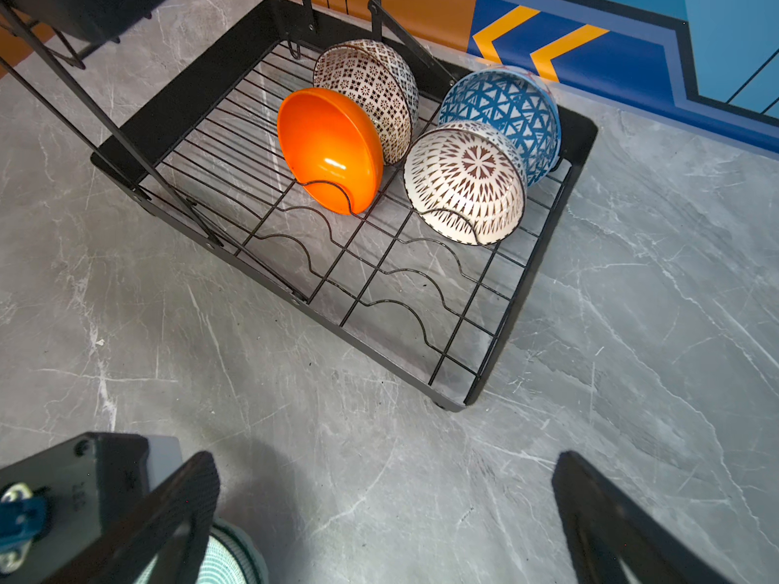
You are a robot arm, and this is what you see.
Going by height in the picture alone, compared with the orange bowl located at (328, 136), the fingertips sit lower.
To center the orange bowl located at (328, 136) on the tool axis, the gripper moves 2.3 in to the left and 2.3 in up.
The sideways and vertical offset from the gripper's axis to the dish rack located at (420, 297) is 1.3 in to the right and 3.0 in down.
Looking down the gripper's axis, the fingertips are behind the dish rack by 8.7 in.
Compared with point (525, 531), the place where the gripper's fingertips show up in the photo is higher.
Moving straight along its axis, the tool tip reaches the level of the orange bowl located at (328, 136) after 11.5 in.
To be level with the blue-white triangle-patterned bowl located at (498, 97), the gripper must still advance 12.2 in.
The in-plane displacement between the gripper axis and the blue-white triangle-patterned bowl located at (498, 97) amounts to 4.4 in to the right and 3.6 in up.
